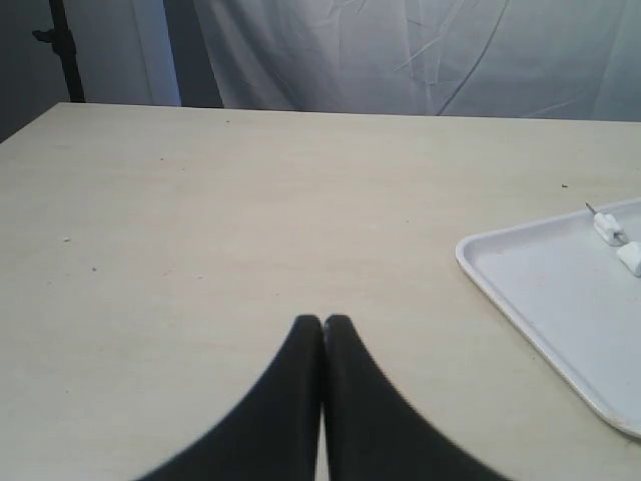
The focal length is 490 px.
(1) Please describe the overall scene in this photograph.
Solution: A pale, light-coloured tabletop fills most of the view, with a few small dark specks on its surface. A shallow white tray holding small white items sits at the right edge, and the dark tips of a gripper extend up from the bottom. Behind the table there is a greyish sheet-like backdrop, with a dark pole at the upper left.
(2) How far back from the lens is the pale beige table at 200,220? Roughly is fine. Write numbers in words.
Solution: Forty-five centimetres.
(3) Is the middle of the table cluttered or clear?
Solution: It is mostly clear.
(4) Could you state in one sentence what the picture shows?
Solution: The picture shows a dark gripper above a largely bare pale table, with a white tray containing small white items on the right.
